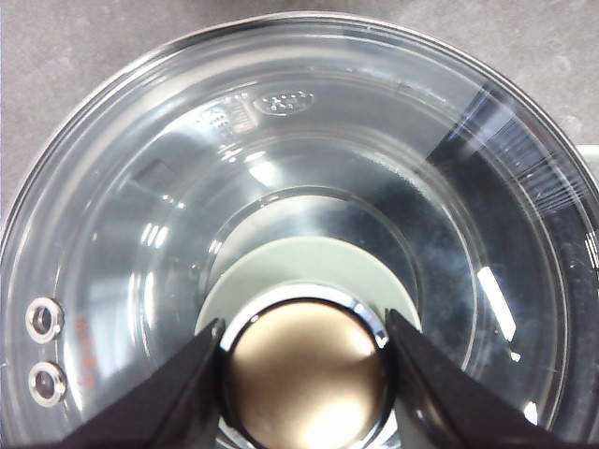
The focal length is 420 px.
Prompt: depth from camera for the surface at (573,334)
Tell me briefly.
Response: It's roughly 17 centimeters from the lens.

Prompt: Give the depth of the surface at (103,54) relative to the camera. Tell me briefly.
Response: 31 centimeters, roughly.

Prompt: The surface at (171,243) is how far from the camera? Tell me briefly.
Response: That's 23 centimeters.

Prompt: distance from camera to the surface at (416,230)? Tell me briefly.
Response: Roughly 25 centimeters from the viewpoint.

Prompt: Of the surface at (111,389) and the surface at (534,105), which sits deeper in the scene? Tell me briefly.
Response: The surface at (111,389) is deeper.

Prompt: How far is the surface at (111,389) away from the surface at (534,105)? Tell me briefly.
Response: Around 21 centimeters.

